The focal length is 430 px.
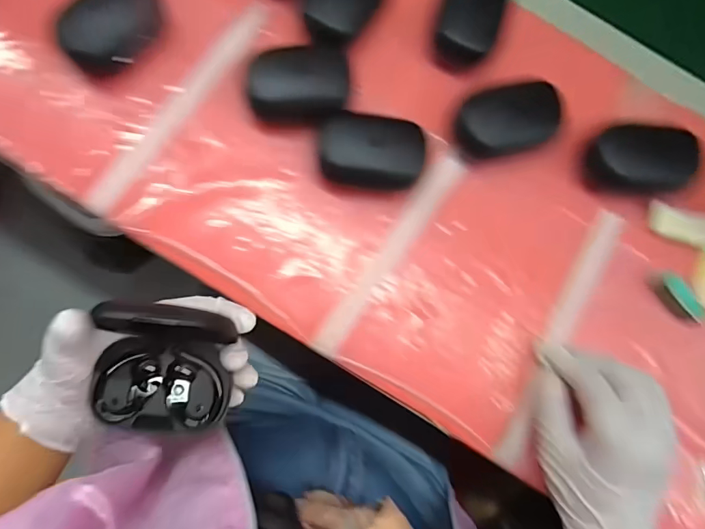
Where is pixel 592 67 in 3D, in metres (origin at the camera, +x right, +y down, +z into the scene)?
(0.198, -0.164, 0.376)

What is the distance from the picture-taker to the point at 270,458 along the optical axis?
1.189 ft

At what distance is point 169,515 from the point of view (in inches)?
9.00

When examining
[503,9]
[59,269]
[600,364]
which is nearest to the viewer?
[600,364]

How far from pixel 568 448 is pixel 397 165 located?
0.231 metres

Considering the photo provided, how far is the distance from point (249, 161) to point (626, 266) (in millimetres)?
317

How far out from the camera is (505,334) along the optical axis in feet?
1.137

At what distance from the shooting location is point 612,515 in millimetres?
287

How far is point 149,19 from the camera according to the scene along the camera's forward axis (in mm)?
320

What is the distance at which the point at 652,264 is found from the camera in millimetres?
368

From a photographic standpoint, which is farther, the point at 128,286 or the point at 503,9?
the point at 128,286

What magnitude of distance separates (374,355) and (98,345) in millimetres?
195

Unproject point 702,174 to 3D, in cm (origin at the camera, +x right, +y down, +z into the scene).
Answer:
(27.6, -7.1, 36.8)

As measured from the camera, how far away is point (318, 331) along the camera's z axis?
0.326 m

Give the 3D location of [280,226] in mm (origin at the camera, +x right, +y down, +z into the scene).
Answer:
(-57, -29, 327)

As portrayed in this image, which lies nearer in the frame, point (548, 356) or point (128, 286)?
point (548, 356)

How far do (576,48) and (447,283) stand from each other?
0.739 ft

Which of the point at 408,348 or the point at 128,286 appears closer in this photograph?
the point at 408,348

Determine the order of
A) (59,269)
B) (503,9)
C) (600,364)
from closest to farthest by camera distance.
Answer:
(600,364) → (503,9) → (59,269)

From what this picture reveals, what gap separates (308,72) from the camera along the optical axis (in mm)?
342

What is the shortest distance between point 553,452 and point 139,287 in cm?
101.4

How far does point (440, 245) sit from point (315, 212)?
10.2 cm

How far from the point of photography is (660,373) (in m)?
0.367
